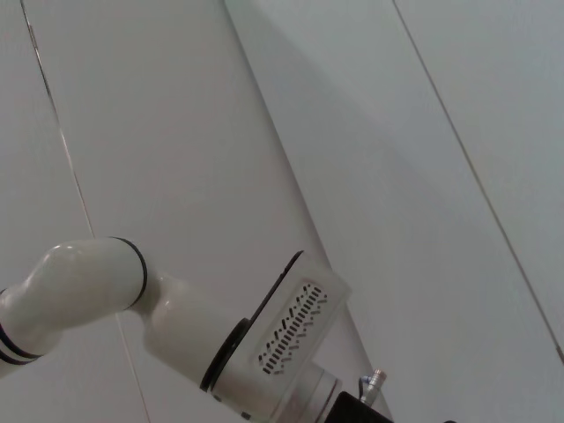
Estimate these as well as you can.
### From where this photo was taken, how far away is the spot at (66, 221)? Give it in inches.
about 31.0 in

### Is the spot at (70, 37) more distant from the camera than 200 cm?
no

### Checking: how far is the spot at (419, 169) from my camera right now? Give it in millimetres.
about 632 mm

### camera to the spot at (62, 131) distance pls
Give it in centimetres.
about 81.0 cm

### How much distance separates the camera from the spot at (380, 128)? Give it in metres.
about 0.670 m

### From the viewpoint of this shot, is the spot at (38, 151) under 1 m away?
yes

